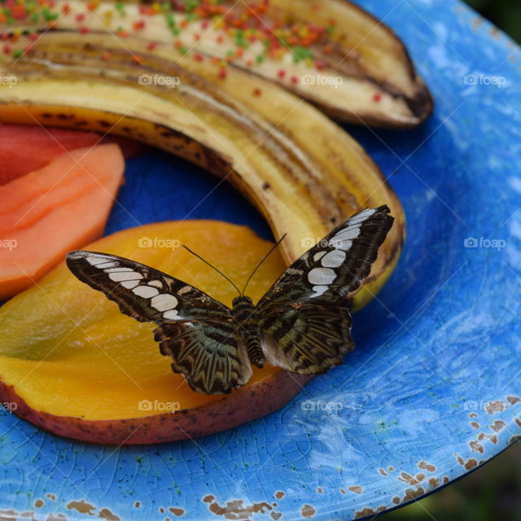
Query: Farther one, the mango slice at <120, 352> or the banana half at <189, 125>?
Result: The banana half sits farther back.
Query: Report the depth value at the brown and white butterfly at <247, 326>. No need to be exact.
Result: Looks like 13 inches.
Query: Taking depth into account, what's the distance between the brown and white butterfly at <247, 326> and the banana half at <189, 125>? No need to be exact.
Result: Somewhere around 4 inches.
